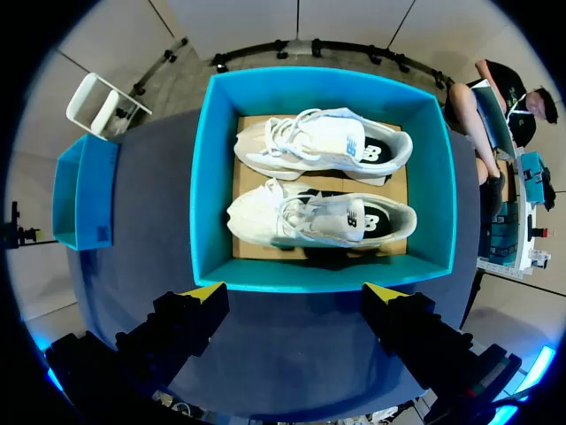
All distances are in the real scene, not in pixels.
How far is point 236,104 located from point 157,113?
1522mm

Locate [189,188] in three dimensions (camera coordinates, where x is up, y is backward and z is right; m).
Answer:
(0.062, -0.341, -0.220)

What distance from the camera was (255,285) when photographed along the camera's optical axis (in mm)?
205

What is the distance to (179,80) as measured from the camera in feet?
3.594

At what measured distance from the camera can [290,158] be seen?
266mm

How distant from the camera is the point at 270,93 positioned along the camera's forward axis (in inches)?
10.21

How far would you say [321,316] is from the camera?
344mm

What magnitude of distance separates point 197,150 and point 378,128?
26.8cm

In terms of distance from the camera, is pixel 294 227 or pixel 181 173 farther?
pixel 181 173

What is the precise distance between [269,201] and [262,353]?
0.351 meters

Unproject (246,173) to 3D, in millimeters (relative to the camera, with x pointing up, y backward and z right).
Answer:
(82, -335, -92)

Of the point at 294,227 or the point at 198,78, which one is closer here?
the point at 294,227

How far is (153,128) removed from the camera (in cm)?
33.9

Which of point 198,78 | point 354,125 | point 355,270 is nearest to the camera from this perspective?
point 354,125

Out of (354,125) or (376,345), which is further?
(376,345)

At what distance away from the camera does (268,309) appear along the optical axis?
1.128 feet

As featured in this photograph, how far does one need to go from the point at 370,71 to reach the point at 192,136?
1551 millimetres

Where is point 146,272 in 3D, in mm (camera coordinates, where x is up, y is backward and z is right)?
(-136, -341, -372)

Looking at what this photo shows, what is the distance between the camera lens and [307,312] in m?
0.344

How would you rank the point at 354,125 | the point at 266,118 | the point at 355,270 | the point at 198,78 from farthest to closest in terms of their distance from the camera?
the point at 198,78
the point at 266,118
the point at 355,270
the point at 354,125

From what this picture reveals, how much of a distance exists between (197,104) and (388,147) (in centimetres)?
143.6

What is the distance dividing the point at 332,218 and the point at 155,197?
0.388 meters

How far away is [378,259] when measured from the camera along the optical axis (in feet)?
1.021
